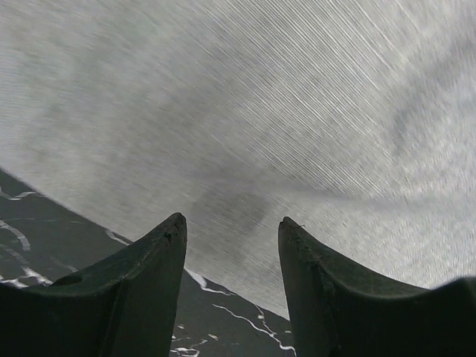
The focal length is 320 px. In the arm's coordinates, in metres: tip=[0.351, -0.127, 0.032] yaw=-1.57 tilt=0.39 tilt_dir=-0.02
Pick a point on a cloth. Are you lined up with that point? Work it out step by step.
Cloth: at (349, 115)
Where the gripper would land: (230, 201)
Error right in the picture ≈ 0.053 m
Error up in the picture ≈ 0.045 m
Picture right, in the arm's axes = (cos(yaw), sin(yaw)) = (cos(-1.57), sin(-1.57)) = (0.001, -1.000)
Picture up, in the arm's axes = (-sin(yaw), cos(yaw)) = (1.000, 0.001)
Move = error right * picture right + error up * picture up = 0.053 * (0.001, -1.000) + 0.045 * (1.000, 0.001) = (0.045, -0.053) m
Goal = tip + move = (0.351, -0.127) + (0.045, -0.053) = (0.396, -0.180) m
Length of the move = sqrt(0.045^2 + (-0.053)^2) = 0.070 m
Lined up (within 0.02 m)? 0.070 >= 0.02, so no
